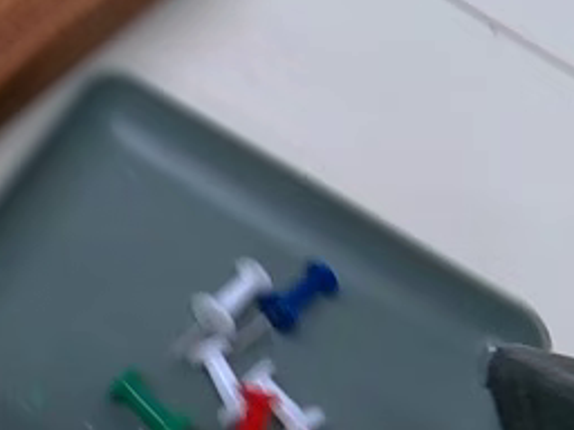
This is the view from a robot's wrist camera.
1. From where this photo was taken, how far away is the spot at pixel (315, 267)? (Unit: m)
0.159 m
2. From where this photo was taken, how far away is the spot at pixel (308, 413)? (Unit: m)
0.145 m
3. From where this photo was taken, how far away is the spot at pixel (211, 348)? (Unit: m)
0.144 m
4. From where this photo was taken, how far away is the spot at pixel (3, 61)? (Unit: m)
0.142 m
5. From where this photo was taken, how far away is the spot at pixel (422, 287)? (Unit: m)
0.165 m
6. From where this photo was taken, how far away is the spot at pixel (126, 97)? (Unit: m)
0.160 m
